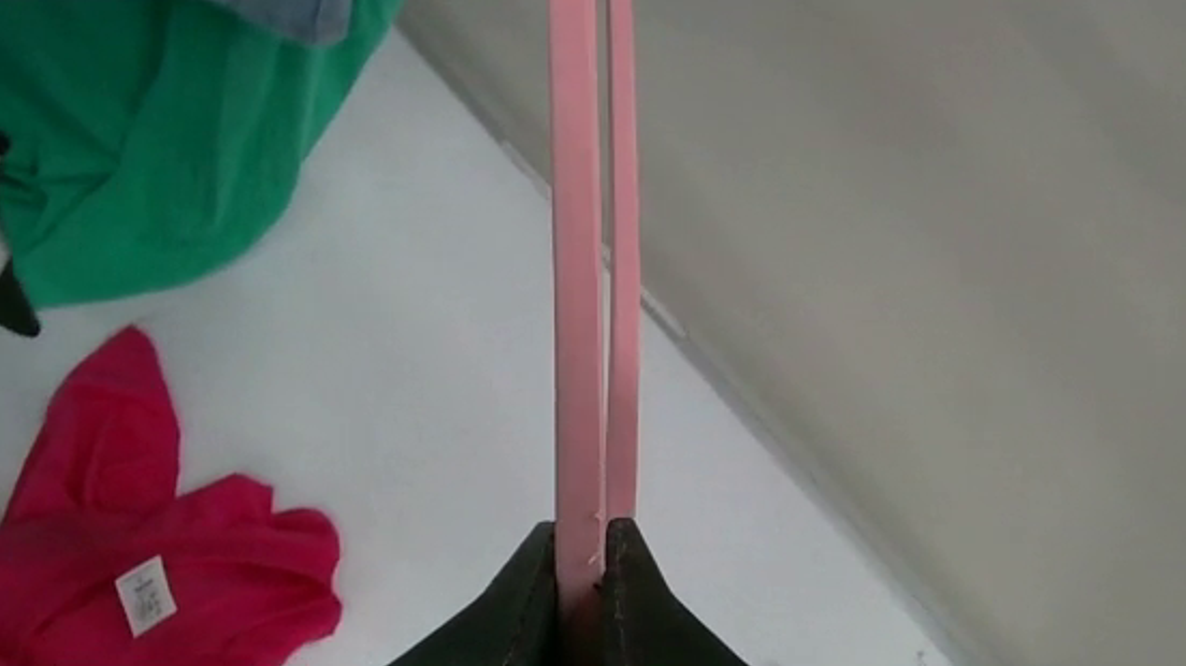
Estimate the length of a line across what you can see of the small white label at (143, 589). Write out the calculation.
Actual span: about 3.0 cm
Opposite edges: (137, 568), (155, 623)
Apparent span = sqrt((155 - 137)^2 + (623 - 568)^2) = 58 px
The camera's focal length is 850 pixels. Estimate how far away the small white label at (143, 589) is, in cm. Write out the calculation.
Depth = focal length * actual span / apparent span = 850 * 3.0 / 58 = 44.0 cm
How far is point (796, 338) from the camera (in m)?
0.711
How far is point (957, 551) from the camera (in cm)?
72.6
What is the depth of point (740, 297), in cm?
72.4
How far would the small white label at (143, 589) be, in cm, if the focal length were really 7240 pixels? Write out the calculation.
Depth = focal length * actual span / apparent span = 7240 * 3.0 / 58 = 374.5 cm
